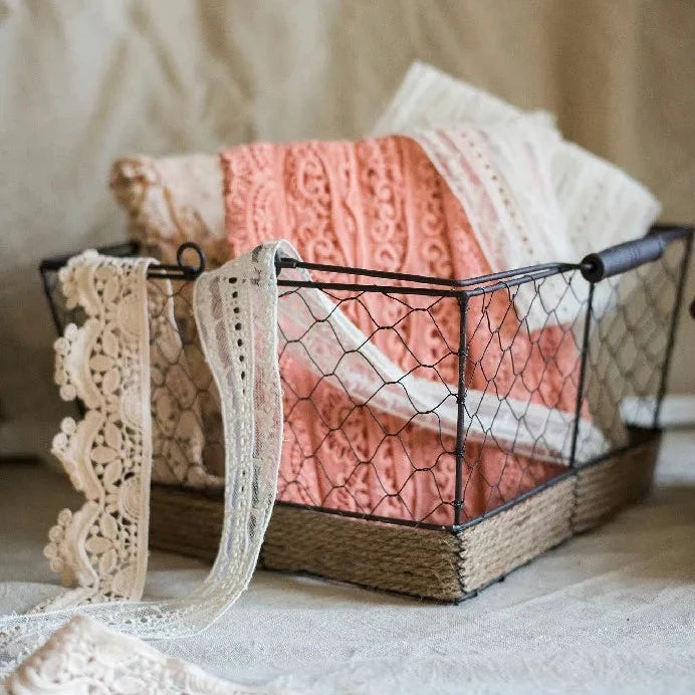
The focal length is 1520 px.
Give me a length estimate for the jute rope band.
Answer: approximately 10.4 inches
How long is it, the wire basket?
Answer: approximately 11.1 inches
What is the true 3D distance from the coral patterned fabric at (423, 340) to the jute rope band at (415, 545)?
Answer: approximately 4.7 inches
